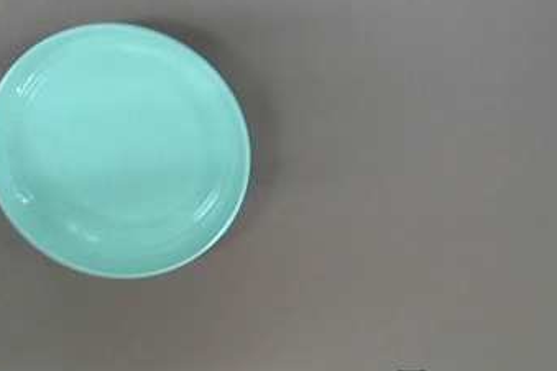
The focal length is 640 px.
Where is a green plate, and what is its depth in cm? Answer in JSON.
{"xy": [117, 141], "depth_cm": 49.1}
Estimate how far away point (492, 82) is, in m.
0.474
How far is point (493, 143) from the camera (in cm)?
48.8
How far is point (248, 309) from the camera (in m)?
0.536
